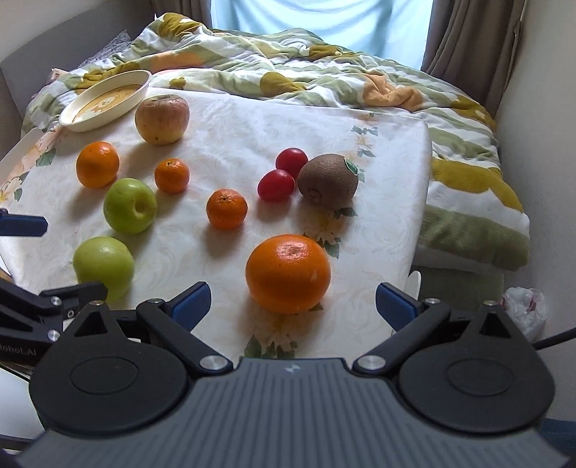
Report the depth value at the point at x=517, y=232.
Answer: 337 mm.
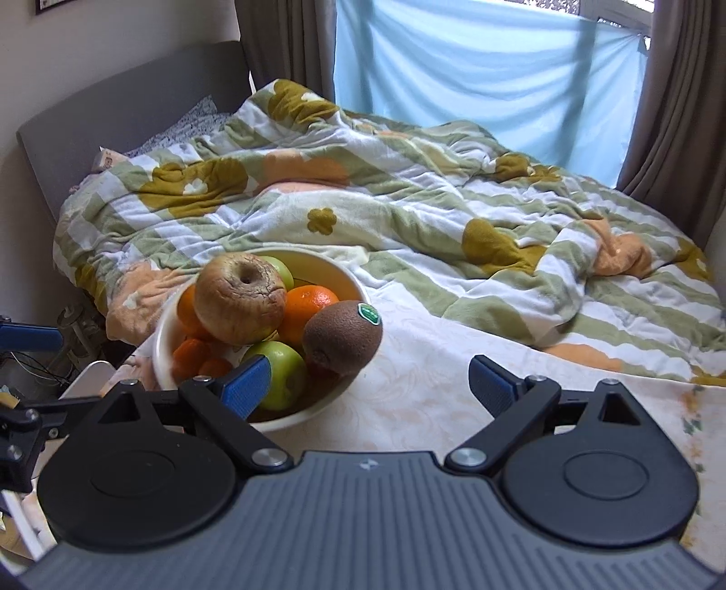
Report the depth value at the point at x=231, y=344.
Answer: 230 mm.
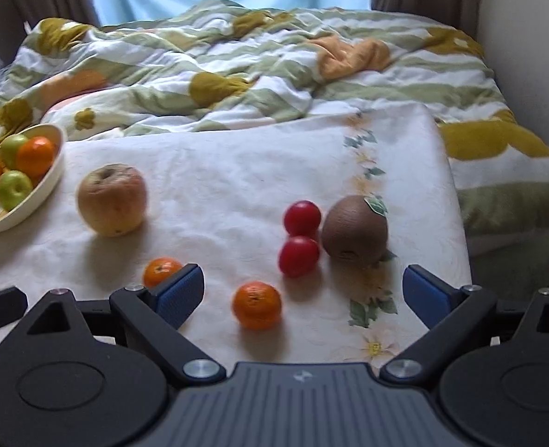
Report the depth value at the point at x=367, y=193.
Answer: 308 mm.
